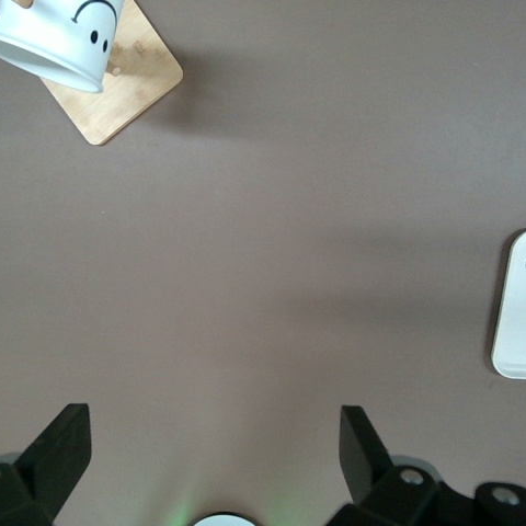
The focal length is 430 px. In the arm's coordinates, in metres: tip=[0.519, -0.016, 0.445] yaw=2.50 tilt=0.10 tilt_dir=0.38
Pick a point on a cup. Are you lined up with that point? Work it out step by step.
Cup: at (59, 41)
Going straight down, the gripper lands at: (251, 257)
Error right in the image ≈ -0.122 m
Error up in the image ≈ 0.196 m
Image right, in the arm's axes = (cos(yaw), sin(yaw)) = (cos(2.50), sin(2.50)) = (-0.801, 0.598)
Image up, in the arm's axes = (-sin(yaw), cos(yaw)) = (-0.598, -0.801)
Move = error right × image right + error up × image up = -0.122 × (-0.801, 0.598) + 0.196 × (-0.598, -0.801) = (-0.019, -0.230) m
New position = tip + move = (0.519, -0.016) + (-0.019, -0.230) = (0.500, -0.246) m
Distance to move = √((-0.019)² + (-0.230)²) = 0.231 m
Lined up (within 0.02 m)? 0.231 ≥ 0.02, so no
